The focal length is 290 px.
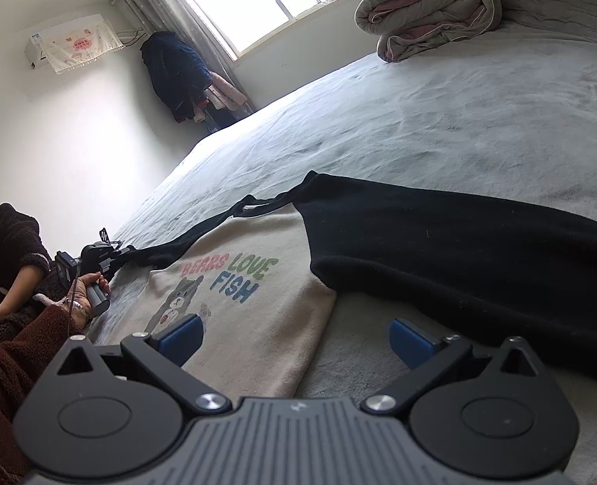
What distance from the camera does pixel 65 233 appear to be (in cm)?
153.8

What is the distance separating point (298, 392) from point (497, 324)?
125 millimetres

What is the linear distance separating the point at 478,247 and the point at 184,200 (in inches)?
32.04

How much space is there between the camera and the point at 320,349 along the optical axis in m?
0.18

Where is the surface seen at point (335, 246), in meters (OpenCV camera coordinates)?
(0.032, 0.003, 0.248)

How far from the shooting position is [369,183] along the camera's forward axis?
301 mm

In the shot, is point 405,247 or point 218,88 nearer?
point 405,247

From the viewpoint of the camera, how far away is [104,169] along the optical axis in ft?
6.06

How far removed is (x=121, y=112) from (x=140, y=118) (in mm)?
207

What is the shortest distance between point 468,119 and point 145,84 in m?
2.89

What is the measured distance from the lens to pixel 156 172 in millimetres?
2259

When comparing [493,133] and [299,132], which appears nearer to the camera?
[493,133]

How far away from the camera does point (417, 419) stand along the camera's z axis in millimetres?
49

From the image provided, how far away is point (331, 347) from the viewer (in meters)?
0.18

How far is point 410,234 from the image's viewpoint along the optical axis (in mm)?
211

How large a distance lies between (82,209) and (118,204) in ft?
1.03

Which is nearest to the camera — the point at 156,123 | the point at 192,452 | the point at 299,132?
the point at 192,452

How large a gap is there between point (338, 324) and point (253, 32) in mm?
2898

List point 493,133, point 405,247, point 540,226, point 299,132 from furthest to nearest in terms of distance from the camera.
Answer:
point 299,132
point 493,133
point 405,247
point 540,226

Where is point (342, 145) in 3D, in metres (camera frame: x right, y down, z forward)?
(0.070, -0.154, 0.442)

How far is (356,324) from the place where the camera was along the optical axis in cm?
18.4

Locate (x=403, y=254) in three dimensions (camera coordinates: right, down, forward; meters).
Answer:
(0.075, 0.008, 0.198)

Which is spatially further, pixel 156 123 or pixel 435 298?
pixel 156 123
